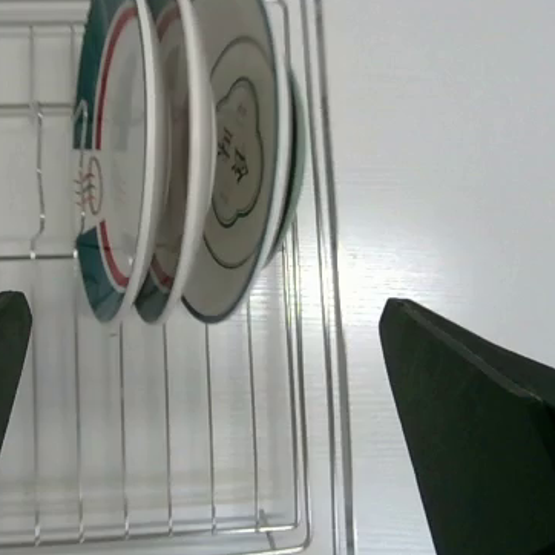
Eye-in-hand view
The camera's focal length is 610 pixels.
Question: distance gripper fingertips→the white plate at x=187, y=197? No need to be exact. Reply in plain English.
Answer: I estimate 0.12 m.

